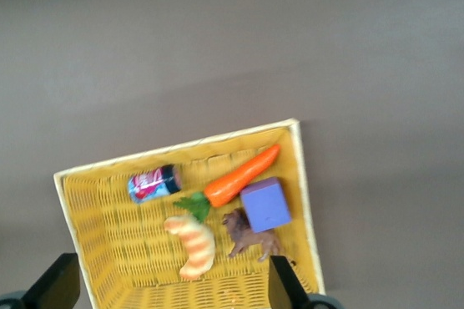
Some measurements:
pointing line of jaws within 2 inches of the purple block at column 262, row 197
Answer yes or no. no
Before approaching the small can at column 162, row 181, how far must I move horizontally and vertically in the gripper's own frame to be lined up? 1.7 inches to the left and 1.5 inches down
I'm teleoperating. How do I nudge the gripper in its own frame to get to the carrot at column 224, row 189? 2.1 inches to the right, 2.0 inches down and 13.5 inches forward
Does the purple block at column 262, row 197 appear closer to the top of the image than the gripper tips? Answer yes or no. yes
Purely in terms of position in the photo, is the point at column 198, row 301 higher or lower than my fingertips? lower
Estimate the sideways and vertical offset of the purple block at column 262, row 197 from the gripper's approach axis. 4.3 inches to the right and 2.2 inches down
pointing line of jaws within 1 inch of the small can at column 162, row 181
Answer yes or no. no
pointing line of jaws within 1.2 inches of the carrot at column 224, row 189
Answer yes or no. no
